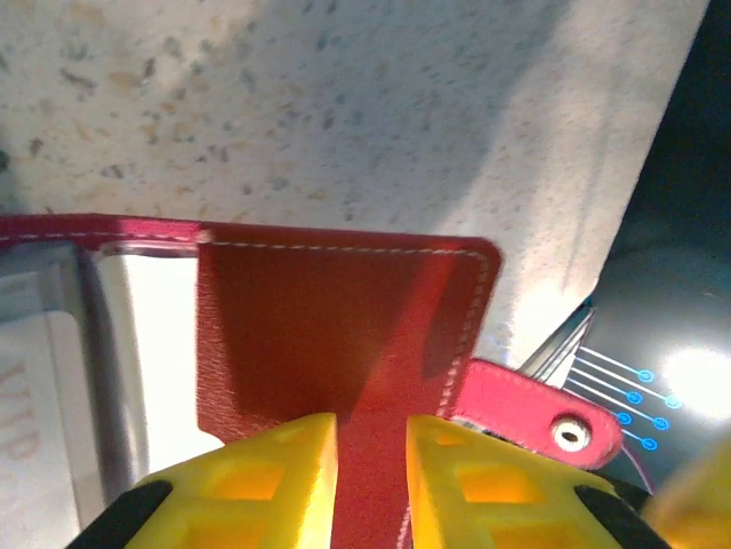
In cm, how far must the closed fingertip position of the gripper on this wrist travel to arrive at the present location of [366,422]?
0.3

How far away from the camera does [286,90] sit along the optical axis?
3.52 inches

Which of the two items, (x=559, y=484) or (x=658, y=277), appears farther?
(x=658, y=277)

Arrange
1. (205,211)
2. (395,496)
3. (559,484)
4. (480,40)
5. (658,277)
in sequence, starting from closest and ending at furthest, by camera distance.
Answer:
(559,484)
(205,211)
(395,496)
(480,40)
(658,277)

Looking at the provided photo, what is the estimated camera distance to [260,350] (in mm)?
83

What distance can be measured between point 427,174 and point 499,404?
73mm

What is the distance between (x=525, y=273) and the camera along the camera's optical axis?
0.906ft

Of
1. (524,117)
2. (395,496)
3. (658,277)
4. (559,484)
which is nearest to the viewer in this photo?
(559,484)

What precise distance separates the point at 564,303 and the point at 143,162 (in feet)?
1.359

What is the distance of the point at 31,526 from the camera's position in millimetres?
67

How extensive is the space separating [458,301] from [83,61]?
72mm

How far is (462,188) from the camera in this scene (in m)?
0.166

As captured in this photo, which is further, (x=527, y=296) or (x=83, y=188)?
(x=527, y=296)

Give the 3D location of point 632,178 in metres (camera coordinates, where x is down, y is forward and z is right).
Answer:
(-0.097, 0.453, 0.274)

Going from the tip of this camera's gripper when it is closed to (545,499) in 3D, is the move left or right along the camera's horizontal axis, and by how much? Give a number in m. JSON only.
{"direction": "right", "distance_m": 0.023}

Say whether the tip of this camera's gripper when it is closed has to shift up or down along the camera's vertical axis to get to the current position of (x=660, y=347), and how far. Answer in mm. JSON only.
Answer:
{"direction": "down", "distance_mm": 58}

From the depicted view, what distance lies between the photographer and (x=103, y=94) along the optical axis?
65 millimetres

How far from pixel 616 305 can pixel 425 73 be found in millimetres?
563

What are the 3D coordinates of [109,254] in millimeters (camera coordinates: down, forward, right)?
(-3, 68, -39)

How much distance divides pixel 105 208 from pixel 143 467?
0.050m

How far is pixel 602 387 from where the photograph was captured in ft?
2.016

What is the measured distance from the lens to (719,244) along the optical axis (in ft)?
1.627

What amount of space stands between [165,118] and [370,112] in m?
0.053

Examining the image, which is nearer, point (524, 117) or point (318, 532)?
point (318, 532)

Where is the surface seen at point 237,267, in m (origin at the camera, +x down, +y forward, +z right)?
(-0.001, 0.076, -0.022)

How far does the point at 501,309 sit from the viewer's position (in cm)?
26.5

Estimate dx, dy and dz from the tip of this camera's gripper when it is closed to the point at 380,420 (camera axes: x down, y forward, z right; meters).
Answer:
(-0.003, 0.003, 0.002)
